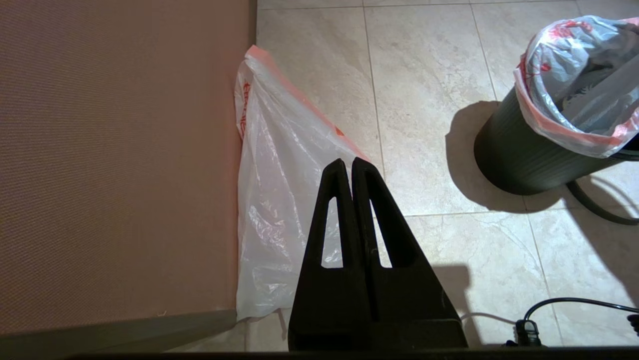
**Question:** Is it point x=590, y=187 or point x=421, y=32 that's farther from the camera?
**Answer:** Point x=421, y=32

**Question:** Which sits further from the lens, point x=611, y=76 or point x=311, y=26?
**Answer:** Point x=311, y=26

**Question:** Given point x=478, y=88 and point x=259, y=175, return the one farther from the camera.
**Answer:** Point x=478, y=88

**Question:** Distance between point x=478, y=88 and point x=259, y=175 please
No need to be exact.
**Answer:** 63 centimeters

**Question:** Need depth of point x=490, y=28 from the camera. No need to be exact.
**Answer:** 88 centimeters

